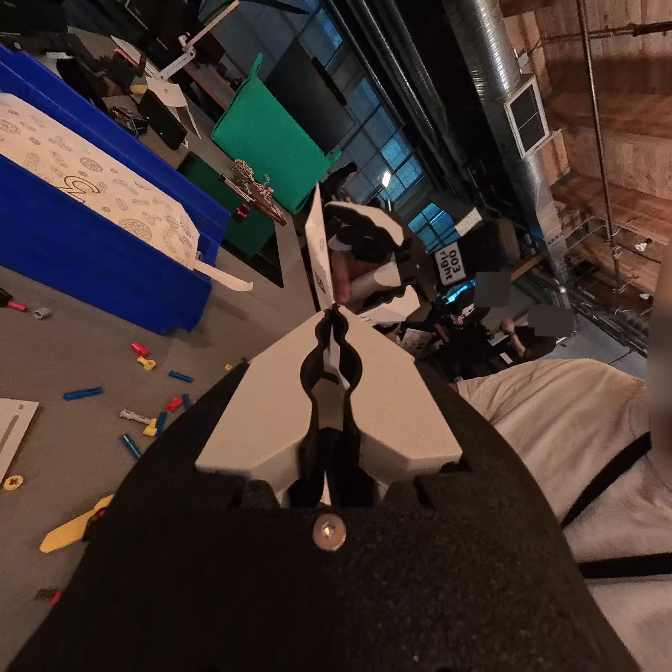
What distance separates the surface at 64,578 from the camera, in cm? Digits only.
16.6

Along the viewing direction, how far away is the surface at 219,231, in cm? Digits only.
44.4

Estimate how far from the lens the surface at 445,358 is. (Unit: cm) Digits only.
235.2

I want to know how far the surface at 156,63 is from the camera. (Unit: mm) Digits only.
2157

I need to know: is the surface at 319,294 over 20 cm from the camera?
no

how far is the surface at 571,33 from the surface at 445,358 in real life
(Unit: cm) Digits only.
366.0

